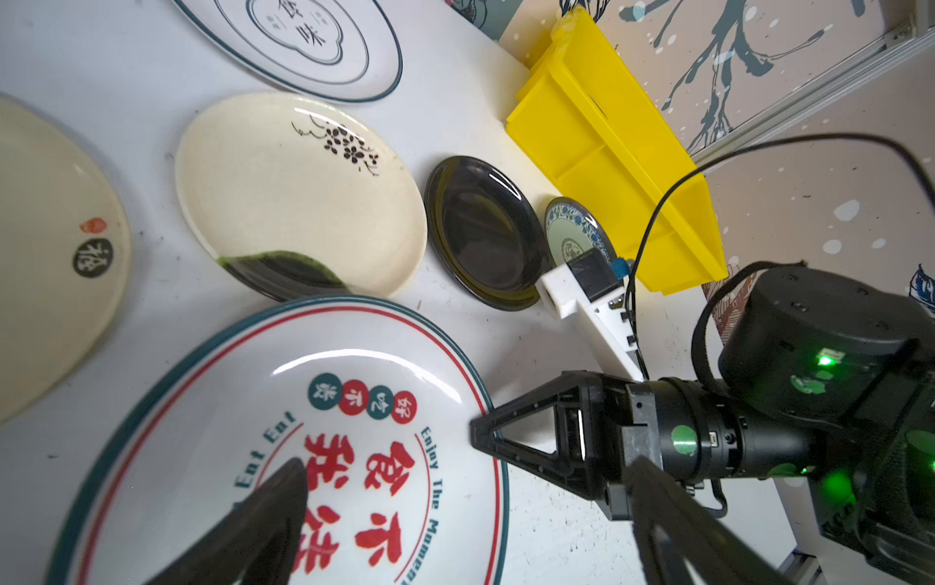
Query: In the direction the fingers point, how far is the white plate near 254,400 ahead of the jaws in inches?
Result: 2.4
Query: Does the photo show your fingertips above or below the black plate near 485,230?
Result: below
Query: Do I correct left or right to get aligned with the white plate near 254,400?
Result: left
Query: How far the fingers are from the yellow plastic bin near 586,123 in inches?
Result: 14.8
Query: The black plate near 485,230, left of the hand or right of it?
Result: right
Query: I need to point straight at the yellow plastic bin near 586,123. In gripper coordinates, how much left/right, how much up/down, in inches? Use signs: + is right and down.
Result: 5.5, -2.9
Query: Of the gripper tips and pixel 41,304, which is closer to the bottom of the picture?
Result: the gripper tips
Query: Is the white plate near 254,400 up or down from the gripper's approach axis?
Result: down
